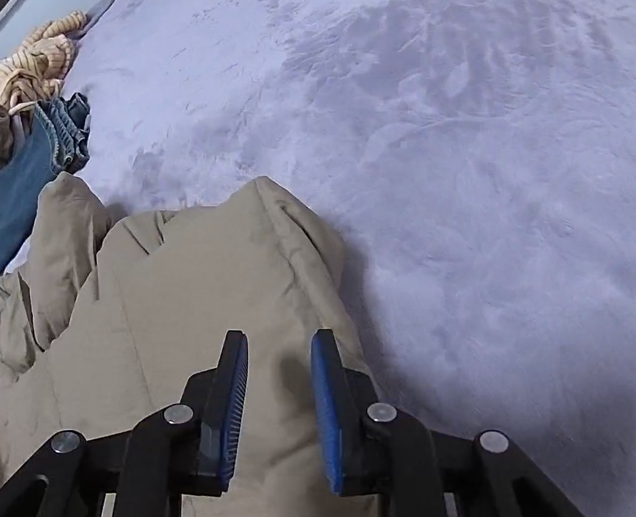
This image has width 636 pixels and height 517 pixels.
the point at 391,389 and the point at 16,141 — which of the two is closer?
the point at 391,389

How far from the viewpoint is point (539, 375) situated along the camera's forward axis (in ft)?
0.45

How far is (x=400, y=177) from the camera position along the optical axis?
8.11 inches

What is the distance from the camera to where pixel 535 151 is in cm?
17.1

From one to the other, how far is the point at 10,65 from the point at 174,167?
2.571 ft

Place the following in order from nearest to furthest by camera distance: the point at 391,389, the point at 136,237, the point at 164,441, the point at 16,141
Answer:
the point at 164,441, the point at 391,389, the point at 136,237, the point at 16,141

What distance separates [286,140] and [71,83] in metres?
0.73

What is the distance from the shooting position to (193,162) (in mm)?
277

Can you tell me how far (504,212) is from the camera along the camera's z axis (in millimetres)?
172

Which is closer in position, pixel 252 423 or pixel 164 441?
pixel 164 441

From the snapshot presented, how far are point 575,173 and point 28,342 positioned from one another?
16.36 inches

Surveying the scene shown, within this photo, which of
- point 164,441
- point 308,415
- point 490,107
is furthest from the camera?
point 490,107

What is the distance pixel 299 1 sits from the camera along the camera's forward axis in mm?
345

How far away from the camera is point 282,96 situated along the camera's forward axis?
27.1cm

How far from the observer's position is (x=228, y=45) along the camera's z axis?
1.207ft

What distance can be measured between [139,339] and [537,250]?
0.21m

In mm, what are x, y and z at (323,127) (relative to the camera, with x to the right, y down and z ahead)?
(5, -87, 242)

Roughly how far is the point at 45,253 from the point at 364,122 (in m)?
0.25

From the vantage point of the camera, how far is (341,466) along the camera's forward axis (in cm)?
6.9

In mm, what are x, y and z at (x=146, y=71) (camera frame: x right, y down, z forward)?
(-238, -268, 448)

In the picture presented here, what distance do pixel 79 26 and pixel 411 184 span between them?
116.0cm

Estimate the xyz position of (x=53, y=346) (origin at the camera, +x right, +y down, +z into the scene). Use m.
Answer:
(-0.190, 0.066, 0.221)

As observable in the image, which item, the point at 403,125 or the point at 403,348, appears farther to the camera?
the point at 403,125
